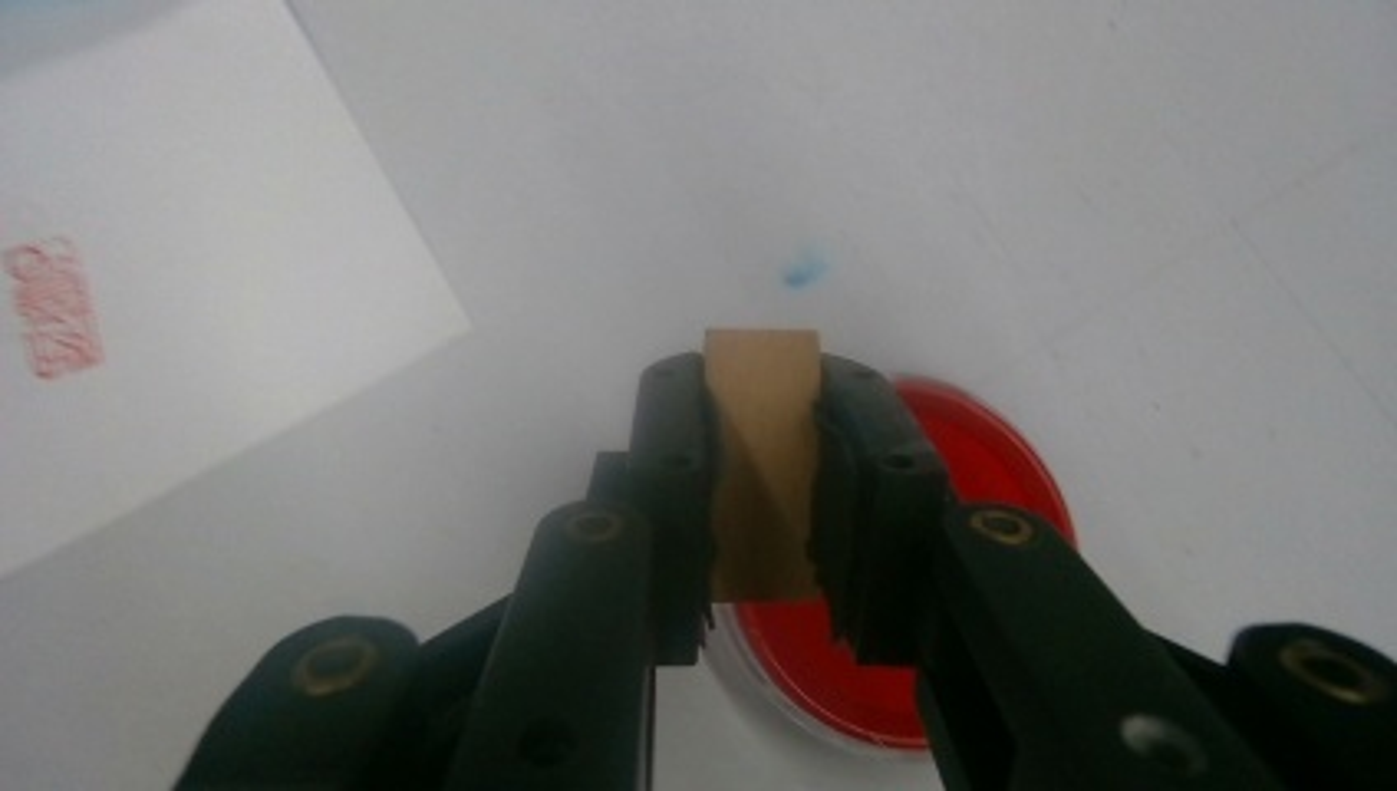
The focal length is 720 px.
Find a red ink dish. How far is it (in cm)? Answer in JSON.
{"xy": [845, 700], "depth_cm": 14.1}
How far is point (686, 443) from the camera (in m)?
0.083
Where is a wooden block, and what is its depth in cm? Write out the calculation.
Location: (759, 360)
Edges: (762, 331), (762, 598)
Apparent span = 598 − 331 = 267 px
Real span ≈ 3.7 cm
Depth = focal length × real span ÷ apparent span = 720 × 3.7 ÷ 267 = 10.0 cm
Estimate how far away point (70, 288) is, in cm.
15.7
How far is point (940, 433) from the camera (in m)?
0.161
